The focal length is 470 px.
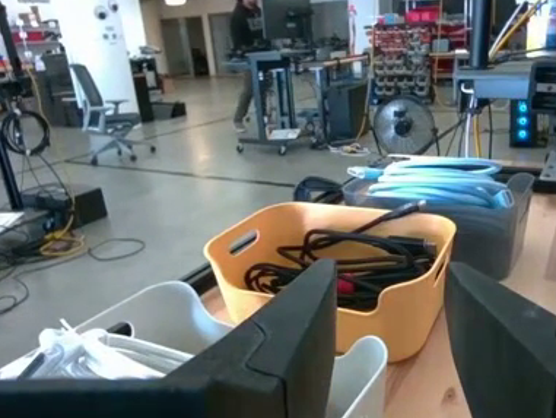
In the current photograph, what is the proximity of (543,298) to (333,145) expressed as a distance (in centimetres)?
433.8

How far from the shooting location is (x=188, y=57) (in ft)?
20.44

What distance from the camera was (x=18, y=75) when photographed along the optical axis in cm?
330.2

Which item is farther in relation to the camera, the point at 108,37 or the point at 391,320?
the point at 108,37

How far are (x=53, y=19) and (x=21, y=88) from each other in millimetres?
2350

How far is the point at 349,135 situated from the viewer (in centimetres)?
472.9

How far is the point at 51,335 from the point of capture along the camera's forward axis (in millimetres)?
304

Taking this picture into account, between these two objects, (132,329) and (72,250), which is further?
(72,250)

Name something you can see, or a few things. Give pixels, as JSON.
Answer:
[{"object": "black bundles", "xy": [345, 256]}]

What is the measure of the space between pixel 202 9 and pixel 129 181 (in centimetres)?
281.0

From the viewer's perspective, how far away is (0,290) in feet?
9.62

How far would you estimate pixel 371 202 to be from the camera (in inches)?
19.37

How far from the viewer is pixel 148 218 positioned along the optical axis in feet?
11.88

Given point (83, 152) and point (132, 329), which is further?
point (83, 152)

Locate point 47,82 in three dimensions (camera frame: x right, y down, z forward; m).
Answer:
(-2.404, -1.339, 5.363)

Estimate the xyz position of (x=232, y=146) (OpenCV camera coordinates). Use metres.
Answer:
(-0.445, -0.641, 4.998)

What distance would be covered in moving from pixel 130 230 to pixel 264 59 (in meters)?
2.17

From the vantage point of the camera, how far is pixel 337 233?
463mm
